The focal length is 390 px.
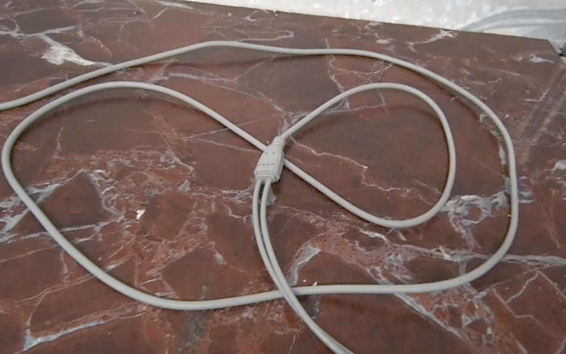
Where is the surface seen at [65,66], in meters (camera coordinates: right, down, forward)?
(-0.157, -0.073, 0.306)

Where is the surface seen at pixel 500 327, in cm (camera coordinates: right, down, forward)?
(10.9, 7.1, 18.6)

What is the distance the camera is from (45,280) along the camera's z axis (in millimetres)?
192

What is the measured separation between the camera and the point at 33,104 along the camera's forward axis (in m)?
0.276

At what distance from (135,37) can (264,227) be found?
0.712ft

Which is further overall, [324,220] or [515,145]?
[515,145]

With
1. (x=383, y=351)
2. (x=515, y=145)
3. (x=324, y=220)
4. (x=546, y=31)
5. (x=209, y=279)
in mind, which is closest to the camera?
(x=383, y=351)

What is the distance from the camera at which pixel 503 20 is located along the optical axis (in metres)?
0.426

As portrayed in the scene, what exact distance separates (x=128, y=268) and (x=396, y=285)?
13.2 cm

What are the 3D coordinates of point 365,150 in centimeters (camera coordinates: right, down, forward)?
(5.6, -1.6, 26.8)

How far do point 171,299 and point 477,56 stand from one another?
329 millimetres

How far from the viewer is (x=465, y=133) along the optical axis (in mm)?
287

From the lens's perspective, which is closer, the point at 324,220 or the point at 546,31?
the point at 324,220

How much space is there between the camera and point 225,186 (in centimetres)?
23.8

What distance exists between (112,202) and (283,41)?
202mm

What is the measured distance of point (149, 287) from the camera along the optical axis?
192mm

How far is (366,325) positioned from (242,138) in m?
0.140

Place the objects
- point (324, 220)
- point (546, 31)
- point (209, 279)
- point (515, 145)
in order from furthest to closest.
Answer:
point (546, 31) → point (515, 145) → point (324, 220) → point (209, 279)

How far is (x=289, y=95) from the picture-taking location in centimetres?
30.4

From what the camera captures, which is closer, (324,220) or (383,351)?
(383,351)

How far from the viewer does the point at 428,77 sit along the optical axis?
33.5 centimetres

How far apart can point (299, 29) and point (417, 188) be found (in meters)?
0.191

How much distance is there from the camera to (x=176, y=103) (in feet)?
0.943
